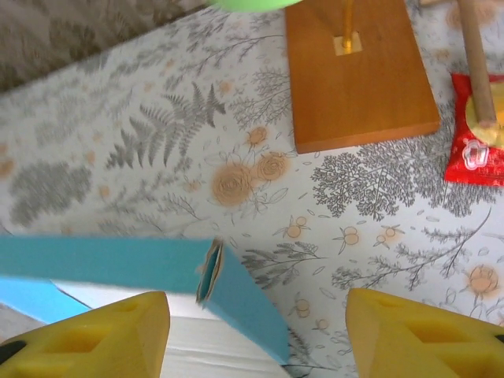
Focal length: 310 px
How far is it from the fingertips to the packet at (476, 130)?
0.237 m

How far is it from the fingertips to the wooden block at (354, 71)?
0.260 m

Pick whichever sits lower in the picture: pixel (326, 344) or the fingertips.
pixel (326, 344)

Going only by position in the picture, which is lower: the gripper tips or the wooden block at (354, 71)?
the gripper tips

